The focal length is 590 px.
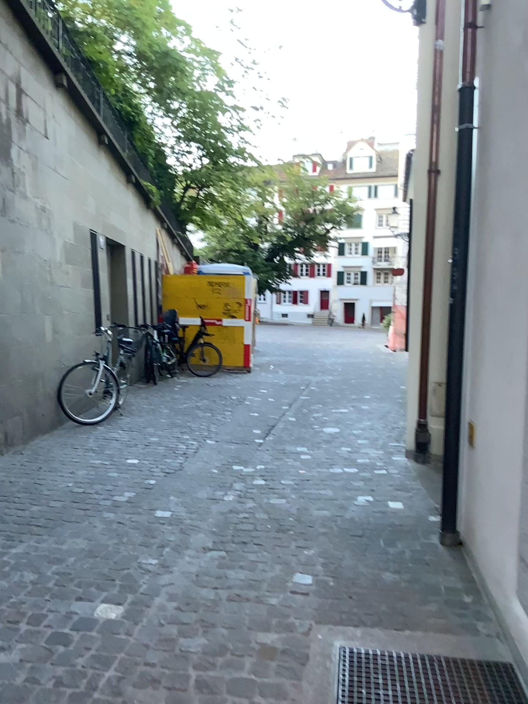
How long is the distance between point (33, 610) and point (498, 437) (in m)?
2.13

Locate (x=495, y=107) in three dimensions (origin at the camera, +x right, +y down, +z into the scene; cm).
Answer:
(108, -110, 271)

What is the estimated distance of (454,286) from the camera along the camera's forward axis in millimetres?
3217

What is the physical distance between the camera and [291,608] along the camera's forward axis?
2.59m

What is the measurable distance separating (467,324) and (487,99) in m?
1.12

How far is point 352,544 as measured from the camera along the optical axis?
3289mm

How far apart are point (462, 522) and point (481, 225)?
5.26 feet

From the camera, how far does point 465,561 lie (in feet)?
10.0

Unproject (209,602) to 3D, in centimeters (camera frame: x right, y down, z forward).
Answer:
(-24, 115, 262)

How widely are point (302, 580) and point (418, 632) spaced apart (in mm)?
636

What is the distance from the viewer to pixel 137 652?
2227 mm

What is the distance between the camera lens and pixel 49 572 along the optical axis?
2852 millimetres

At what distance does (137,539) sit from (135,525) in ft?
0.72

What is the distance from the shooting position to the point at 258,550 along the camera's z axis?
3.21m

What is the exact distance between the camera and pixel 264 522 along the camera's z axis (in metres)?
3.64

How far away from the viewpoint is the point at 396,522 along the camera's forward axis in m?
3.63

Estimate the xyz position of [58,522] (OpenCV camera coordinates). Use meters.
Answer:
(-1.22, 1.06, 3.49)
